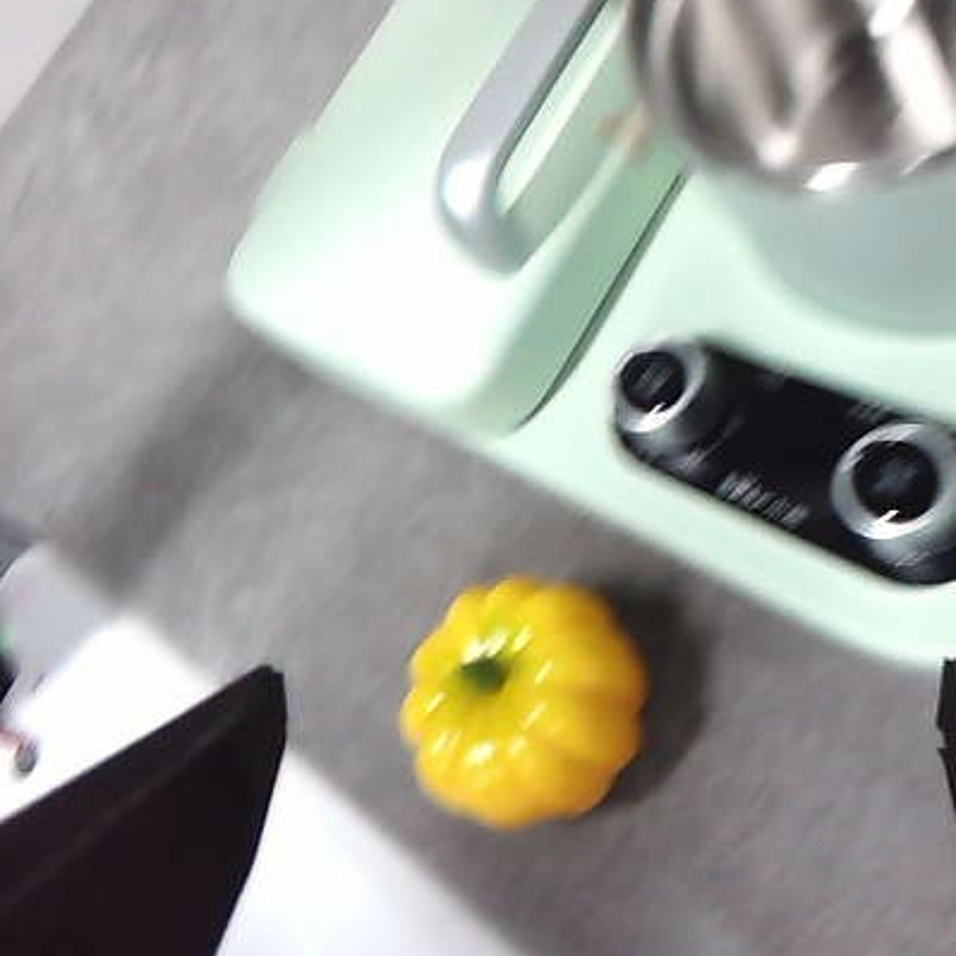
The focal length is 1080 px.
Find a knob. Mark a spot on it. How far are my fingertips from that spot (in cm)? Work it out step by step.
Where the fingertips would meet: at (619, 699), depth ≈ 12.3 cm
Knob: at (904, 489), depth ≈ 28.9 cm
Ahead = object depth - fingertip depth = 28.9 - 12.3 = 16.6 cm
Right of the fingertips ≈ 7.7 cm
Down from the fingertips ≈ -1.6 cm
Total distance = √(ahead² + right² + down²) = √(16.6² + 7.7² + (-1.6)²) = 18.4 cm
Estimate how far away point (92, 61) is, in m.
0.774
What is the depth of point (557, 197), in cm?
36.5
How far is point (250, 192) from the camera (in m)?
0.616
